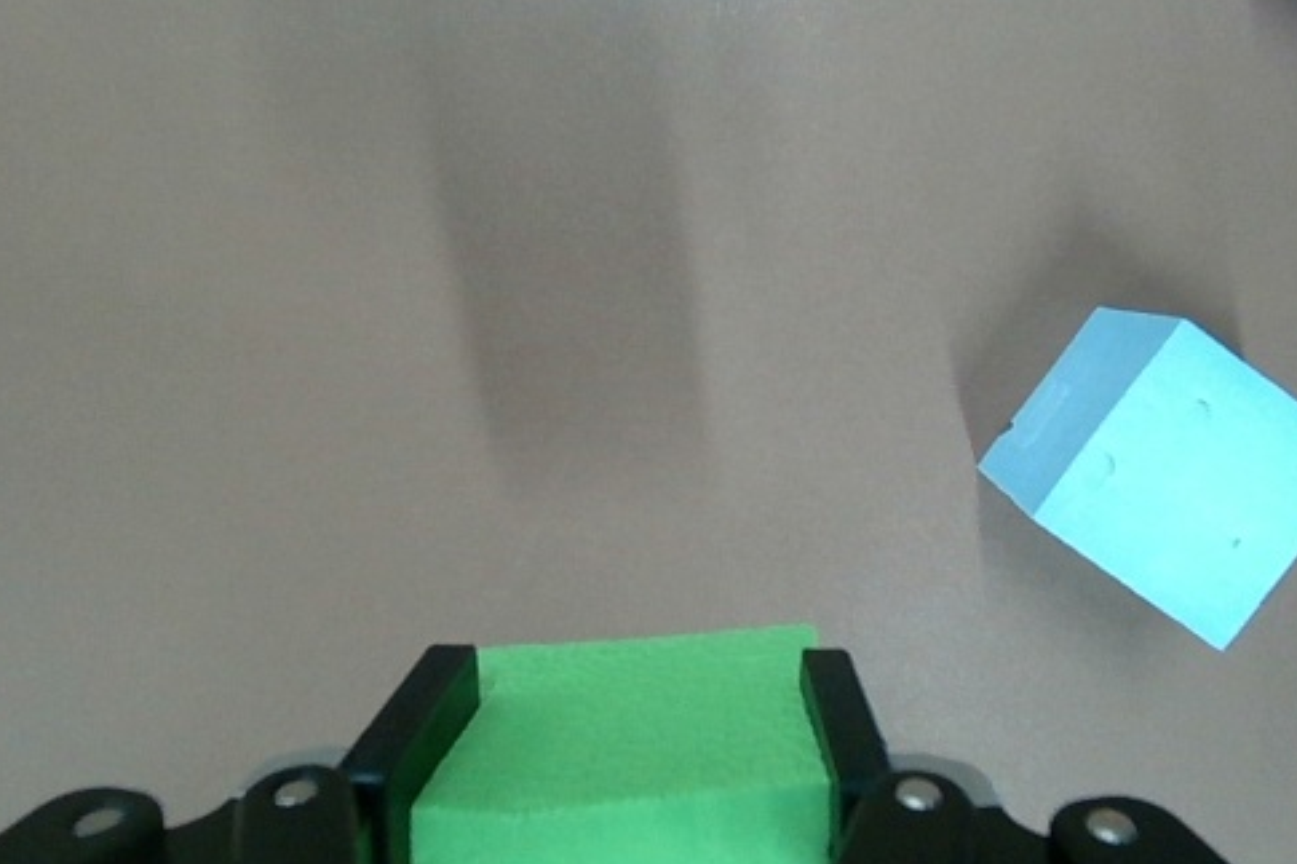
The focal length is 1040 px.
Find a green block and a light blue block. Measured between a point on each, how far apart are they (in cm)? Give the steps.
Green block: at (616, 801), depth: about 12.7 cm
Light blue block: at (1175, 474), depth: about 25.4 cm
Difference across the image: about 13.0 cm
Depth difference = 25.4 - 12.7 = 12.7 cm
Total distance = sqrt(difference across the image^2 + depth difference^2) = sqrt(13.0^2 + 12.7^2) = 18.2 cm
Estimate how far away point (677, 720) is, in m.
0.14
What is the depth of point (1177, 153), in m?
0.30
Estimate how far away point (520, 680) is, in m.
0.16
